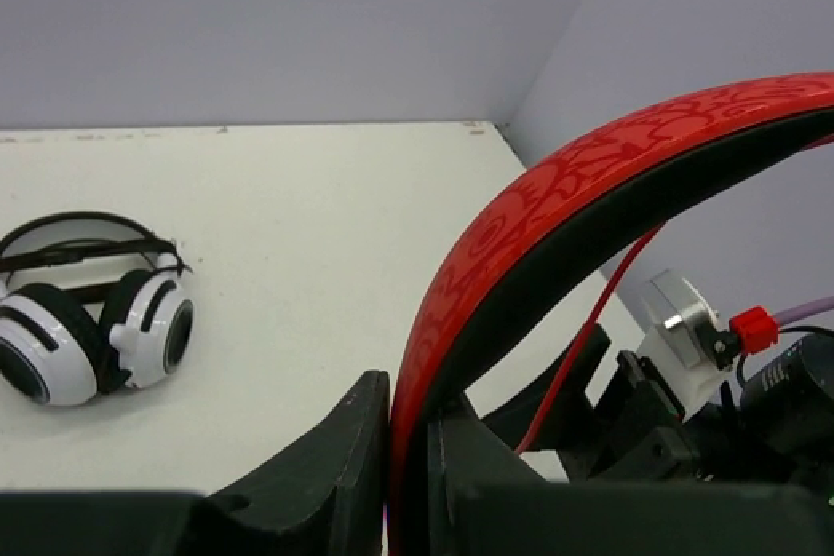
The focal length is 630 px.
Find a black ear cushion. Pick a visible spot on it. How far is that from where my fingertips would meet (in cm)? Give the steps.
Where the fingertips would meet: at (407, 385), depth ≈ 14.9 cm
Black ear cushion: at (71, 315), depth ≈ 45.9 cm
Forward = object depth - fingertip depth = 45.9 - 14.9 = 31.0 cm
Right of the fingertips ≈ -26.2 cm
Down from the fingertips ≈ -1.7 cm
Straight-line distance = √(forward² + right² + down²) = √(31.0² + (-26.2)² + (-1.7)²) = 40.6 cm
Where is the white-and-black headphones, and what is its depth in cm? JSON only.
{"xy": [61, 357], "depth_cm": 45.0}
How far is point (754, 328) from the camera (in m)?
0.315
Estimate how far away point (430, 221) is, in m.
0.822
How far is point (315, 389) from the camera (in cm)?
61.1
